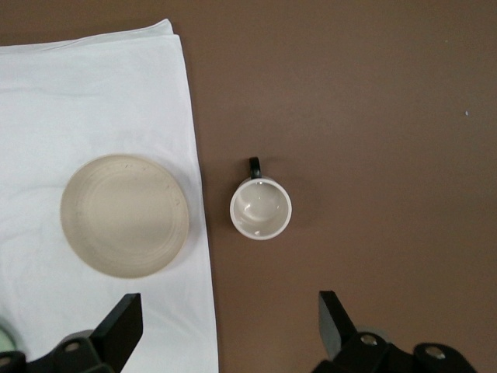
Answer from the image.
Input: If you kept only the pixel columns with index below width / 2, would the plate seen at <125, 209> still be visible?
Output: yes
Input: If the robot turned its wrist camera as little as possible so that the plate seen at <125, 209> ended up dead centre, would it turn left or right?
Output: left
